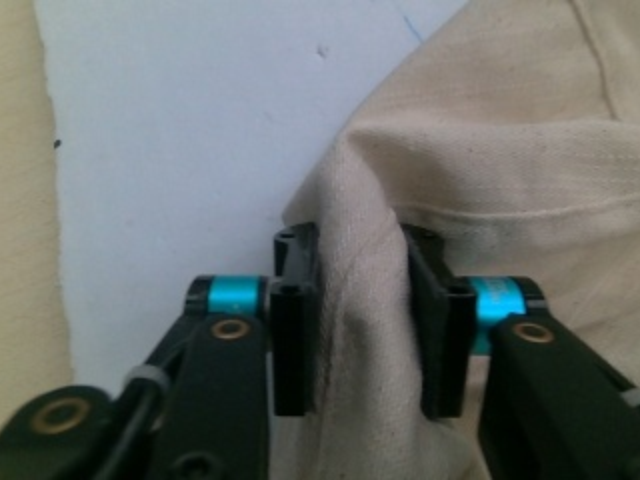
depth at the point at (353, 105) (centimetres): 14
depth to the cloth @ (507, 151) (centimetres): 9
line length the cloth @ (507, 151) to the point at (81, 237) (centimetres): 12
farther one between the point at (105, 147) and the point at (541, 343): point at (105, 147)
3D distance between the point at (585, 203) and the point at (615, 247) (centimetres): 2
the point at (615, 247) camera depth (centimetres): 10
